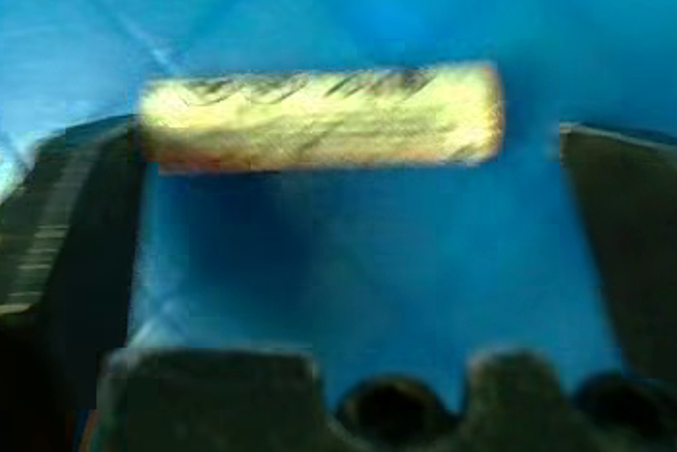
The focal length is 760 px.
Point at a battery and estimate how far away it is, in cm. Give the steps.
Pixel: (438, 113)
Opposite edges: (320, 74), (325, 167)
Span in pixels = √((325 - 320)² + (167 - 74)²) = 93 px
True span ≈ 1.3 cm
Distance from the camera = focal length × true span / span in pixels = 760 × 1.3 / 93 = 10.6 cm
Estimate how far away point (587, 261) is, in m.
0.106
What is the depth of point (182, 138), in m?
0.105
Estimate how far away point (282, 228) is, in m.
0.109
